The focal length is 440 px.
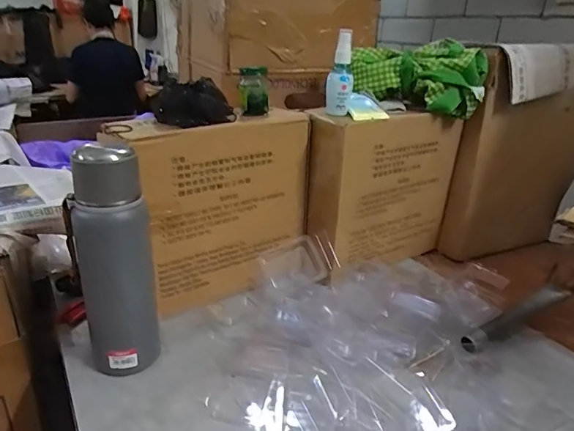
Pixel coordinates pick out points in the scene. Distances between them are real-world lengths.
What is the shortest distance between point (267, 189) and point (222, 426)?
33.7 centimetres

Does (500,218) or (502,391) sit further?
(500,218)

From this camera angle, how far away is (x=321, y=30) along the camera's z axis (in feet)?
2.773

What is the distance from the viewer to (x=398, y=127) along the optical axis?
2.254 ft

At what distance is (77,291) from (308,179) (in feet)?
1.330

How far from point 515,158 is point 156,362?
72.9 cm

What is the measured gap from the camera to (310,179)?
2.294 feet

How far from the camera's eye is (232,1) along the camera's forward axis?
770 millimetres

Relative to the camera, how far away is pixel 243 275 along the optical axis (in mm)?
693

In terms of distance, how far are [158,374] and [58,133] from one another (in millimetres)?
1227

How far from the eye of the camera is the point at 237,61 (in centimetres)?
79.9

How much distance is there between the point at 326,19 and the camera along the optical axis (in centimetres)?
83.5

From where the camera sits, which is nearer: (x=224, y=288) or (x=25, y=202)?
(x=25, y=202)

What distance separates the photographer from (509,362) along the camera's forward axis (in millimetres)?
573

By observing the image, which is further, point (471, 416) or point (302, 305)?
point (302, 305)

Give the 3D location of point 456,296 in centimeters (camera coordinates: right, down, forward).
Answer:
(25.1, 12.0, 66.2)

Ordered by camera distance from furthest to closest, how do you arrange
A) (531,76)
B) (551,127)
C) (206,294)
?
(551,127), (531,76), (206,294)

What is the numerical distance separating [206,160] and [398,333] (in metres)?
0.347

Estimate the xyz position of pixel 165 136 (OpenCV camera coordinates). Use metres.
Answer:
(-0.154, -0.099, 0.541)

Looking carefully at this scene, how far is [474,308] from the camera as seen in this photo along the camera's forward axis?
25.55 inches

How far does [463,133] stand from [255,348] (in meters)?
0.514

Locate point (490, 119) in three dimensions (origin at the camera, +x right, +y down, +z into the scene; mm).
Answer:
(349, -166, 771)

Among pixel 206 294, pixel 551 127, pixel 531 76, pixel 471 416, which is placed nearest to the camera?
pixel 471 416
